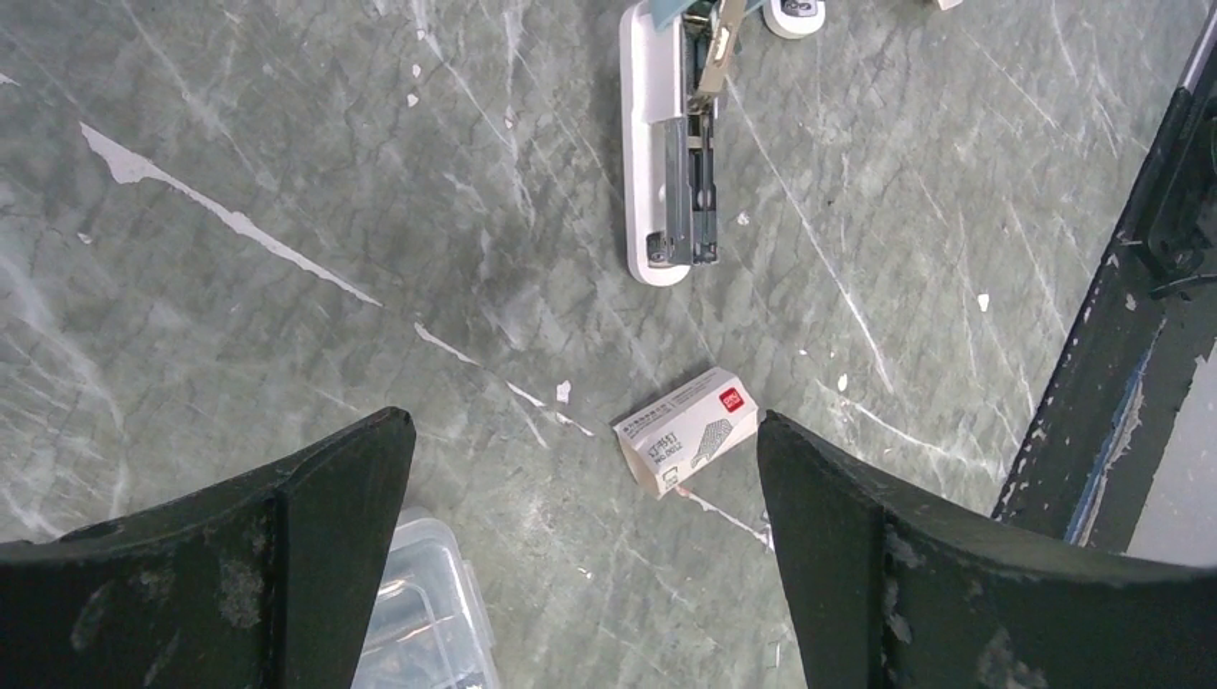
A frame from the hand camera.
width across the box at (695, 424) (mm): 31
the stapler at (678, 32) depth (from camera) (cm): 22.0
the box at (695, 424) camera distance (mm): 247
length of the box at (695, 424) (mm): 57
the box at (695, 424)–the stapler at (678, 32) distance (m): 0.146
